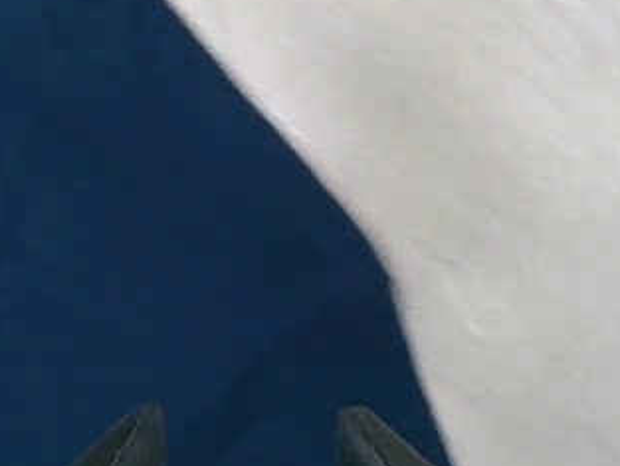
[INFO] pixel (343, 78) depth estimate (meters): 0.20
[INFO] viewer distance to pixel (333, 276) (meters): 0.21
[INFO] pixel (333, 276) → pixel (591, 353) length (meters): 0.06
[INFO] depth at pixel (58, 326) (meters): 0.21
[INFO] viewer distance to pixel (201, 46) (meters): 0.20
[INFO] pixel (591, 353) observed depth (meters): 0.21
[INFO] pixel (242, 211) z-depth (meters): 0.20
